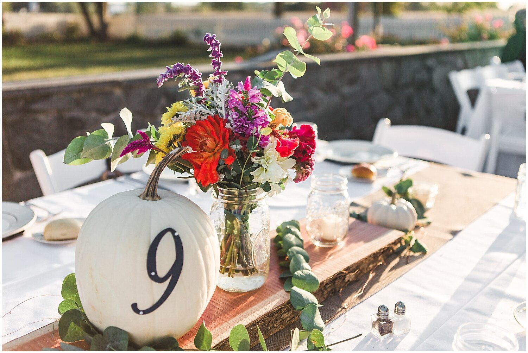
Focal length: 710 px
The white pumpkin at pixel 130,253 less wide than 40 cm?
yes

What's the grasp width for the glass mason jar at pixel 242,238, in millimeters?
73 mm

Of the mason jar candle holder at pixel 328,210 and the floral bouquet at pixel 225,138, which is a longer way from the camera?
the mason jar candle holder

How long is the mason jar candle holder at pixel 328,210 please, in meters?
0.125 m

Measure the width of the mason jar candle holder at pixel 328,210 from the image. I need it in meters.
0.071 m

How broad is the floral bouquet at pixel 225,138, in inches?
15.5 in

